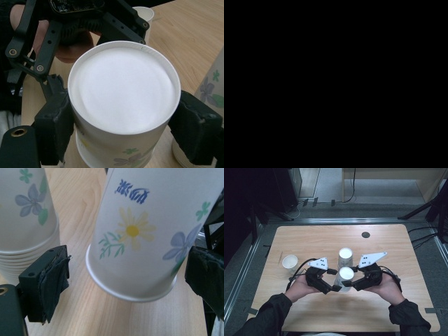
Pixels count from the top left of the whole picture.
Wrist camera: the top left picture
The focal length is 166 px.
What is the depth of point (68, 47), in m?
0.185
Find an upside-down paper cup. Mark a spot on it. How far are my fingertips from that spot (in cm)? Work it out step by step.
Where the fingertips would meet: at (119, 100), depth ≈ 11.2 cm
Upside-down paper cup: at (123, 110), depth ≈ 7.8 cm
Ahead = object depth − fingertip depth = 7.8 − 11.2 = -3.4 cm
Right of the fingertips ≈ -0.1 cm
Down from the fingertips ≈ 0.3 cm
Straight-line distance = √(ahead² + right² + down²) = √((-3.4)² + (-0.1)² + 0.3²) = 3.4 cm
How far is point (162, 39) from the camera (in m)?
0.405
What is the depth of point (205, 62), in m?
0.335
